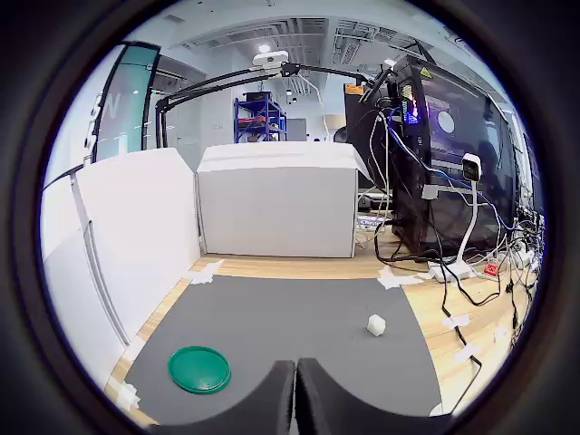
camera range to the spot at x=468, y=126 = 0.389 metres.
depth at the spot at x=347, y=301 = 0.391 metres.
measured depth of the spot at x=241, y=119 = 4.248 metres.
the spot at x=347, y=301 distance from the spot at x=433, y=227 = 0.245 metres.
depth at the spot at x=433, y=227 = 0.455 metres.
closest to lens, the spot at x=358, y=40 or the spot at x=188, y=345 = The spot at x=188, y=345.
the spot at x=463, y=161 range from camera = 0.379 metres.
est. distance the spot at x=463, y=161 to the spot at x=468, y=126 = 0.128 metres.
